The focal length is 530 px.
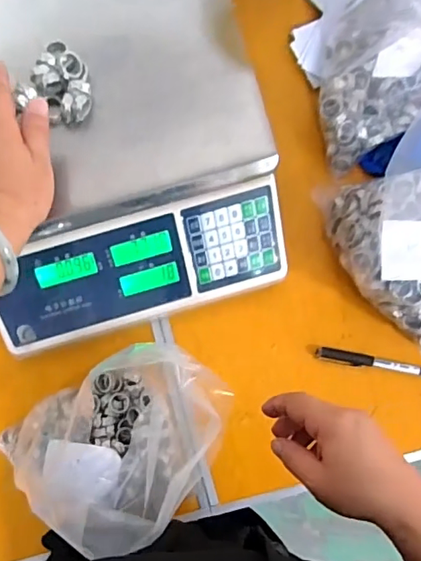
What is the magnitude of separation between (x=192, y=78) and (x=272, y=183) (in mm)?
114

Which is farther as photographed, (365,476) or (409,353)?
(409,353)

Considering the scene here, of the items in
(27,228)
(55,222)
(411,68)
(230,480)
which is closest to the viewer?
(27,228)

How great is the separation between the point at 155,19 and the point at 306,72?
19.0cm

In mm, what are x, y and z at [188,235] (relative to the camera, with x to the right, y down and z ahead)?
(-22, -40, 507)

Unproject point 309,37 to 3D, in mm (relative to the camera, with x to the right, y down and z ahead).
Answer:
(100, -248, 609)

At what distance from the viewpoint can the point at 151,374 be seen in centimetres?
51.9

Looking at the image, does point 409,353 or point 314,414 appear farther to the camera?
point 409,353

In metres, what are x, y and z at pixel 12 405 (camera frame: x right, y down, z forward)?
(-0.215, 0.134, 0.540)

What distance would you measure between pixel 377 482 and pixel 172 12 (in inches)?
16.34

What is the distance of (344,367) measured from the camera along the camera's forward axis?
563 mm

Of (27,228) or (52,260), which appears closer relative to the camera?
(27,228)

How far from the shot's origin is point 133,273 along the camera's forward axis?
507mm

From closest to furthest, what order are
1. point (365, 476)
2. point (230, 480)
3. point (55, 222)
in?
point (365, 476)
point (55, 222)
point (230, 480)

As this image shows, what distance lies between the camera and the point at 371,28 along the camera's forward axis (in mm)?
585

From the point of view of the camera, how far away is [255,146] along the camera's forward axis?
48.5cm

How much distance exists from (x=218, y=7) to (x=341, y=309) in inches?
12.21

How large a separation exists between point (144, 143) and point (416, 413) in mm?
385

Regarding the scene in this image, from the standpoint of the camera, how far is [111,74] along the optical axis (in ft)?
1.59

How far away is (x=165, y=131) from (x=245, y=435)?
306mm

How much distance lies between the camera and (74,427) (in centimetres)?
50.0

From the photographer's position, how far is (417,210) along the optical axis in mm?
551

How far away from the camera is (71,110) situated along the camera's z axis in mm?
458
